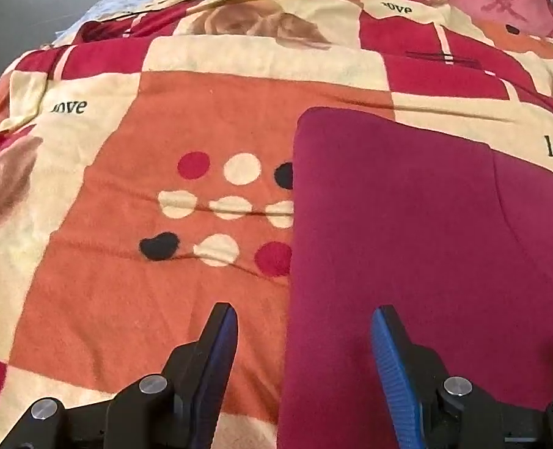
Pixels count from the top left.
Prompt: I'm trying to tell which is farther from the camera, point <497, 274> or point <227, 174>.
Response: Looks like point <227, 174>.

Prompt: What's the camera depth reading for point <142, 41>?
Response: About 37.5 cm from the camera.

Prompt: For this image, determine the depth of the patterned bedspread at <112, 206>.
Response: It's about 27.3 cm away.

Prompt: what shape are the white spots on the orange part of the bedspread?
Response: they're roughly round.

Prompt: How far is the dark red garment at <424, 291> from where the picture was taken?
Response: 16.6 cm.

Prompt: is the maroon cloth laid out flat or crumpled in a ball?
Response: it's laid out flat.

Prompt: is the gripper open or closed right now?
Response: the gripper is open.

